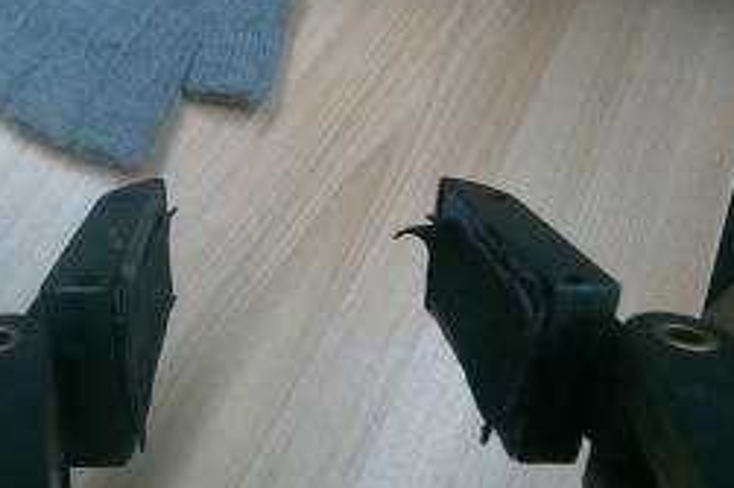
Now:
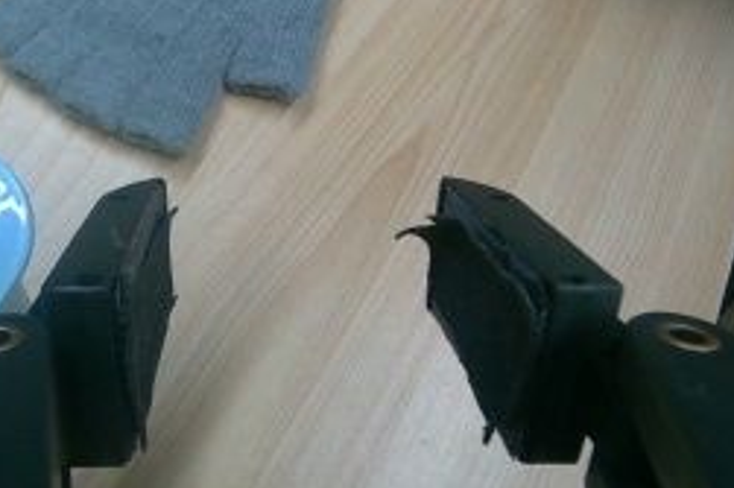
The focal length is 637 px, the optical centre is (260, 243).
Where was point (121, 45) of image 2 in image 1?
[73, 54]
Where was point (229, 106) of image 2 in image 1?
[189, 115]
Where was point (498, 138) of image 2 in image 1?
[472, 140]
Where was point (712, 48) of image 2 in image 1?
[691, 36]
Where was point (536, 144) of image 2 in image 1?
[512, 144]
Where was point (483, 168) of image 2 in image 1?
[457, 171]
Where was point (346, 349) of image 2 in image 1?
[316, 369]
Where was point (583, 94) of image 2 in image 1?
[560, 90]
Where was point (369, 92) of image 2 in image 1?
[337, 94]
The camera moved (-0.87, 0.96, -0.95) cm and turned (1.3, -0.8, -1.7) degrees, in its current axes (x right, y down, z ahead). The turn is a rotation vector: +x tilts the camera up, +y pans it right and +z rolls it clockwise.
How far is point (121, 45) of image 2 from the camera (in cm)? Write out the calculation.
Same point in image 1: (73, 54)
Lens distortion: small
Corrected for the turn = (73, 54) rotated by (-1.3, 0.8, 1.7) degrees = (89, 65)
Disparity in x = 89 - 121 = -32 px
Pixels from centre = 89 - 260 = -171 px
Depth = (focal length * move right - pixels from centre * move ahead) / disparity = (637 * (-0.87) - (-171) * (-0.95)) / (-32) = (-554.19 - 162.45) / (-32) = -716.64 / (-32) = 22.4 cm
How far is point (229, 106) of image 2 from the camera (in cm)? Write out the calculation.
Same point in image 1: (189, 115)
Lens distortion: small
Corrected for the turn = (189, 115) rotated by (-1.3, 0.8, 1.7) degrees = (202, 128)
Disparity in x = 202 - 229 = -27 px
Pixels from centre = 202 - 260 = -58 px
Depth = (focal length * move right - pixels from centre * move ahead) / disparity = (637 * (-0.87) - (-58) * (-0.95)) / (-27) = (-554.19 - 55.1) / (-27) = -609.29 / (-27) = 22.6 cm
